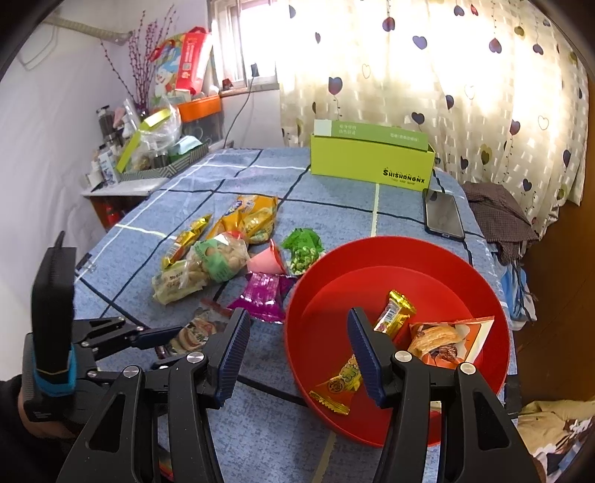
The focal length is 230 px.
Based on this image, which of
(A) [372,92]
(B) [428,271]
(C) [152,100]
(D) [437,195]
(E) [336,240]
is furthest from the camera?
(C) [152,100]

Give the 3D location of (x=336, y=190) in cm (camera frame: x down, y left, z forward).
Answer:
(-12.4, -7.9, 44.0)

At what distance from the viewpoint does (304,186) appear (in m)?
0.46

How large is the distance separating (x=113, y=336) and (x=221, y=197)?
357 mm

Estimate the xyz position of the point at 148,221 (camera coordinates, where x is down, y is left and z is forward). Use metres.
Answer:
(-0.066, 0.312, 0.406)

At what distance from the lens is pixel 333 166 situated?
0.48 metres

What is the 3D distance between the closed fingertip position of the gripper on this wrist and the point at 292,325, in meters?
0.07

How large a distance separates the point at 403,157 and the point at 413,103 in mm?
351

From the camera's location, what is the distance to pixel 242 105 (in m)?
0.79

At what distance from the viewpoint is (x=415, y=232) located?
33.2cm

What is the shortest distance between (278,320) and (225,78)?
1038 millimetres

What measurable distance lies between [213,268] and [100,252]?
322 millimetres

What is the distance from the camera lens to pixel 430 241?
31.7 centimetres

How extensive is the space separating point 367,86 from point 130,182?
888 mm

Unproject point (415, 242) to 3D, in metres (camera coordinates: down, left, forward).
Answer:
(-0.012, -0.137, 0.239)

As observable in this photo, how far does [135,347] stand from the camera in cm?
16.2

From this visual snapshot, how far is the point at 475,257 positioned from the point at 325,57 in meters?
0.70

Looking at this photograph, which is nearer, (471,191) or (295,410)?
(295,410)

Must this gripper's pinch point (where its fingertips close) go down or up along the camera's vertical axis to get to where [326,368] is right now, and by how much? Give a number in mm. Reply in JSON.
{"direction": "down", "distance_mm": 69}

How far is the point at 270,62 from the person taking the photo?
2.174ft

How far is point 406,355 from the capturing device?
74mm

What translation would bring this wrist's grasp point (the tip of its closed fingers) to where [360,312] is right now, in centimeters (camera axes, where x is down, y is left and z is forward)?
(-0.6, -3.1, -2.0)

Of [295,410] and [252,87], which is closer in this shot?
[295,410]

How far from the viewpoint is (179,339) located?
192 mm

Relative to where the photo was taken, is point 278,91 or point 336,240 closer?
point 336,240

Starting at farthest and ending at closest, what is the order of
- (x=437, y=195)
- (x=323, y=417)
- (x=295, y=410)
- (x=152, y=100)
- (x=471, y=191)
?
(x=152, y=100) → (x=471, y=191) → (x=437, y=195) → (x=295, y=410) → (x=323, y=417)

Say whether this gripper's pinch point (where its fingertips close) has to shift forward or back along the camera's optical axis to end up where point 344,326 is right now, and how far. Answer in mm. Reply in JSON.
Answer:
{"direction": "forward", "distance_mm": 92}
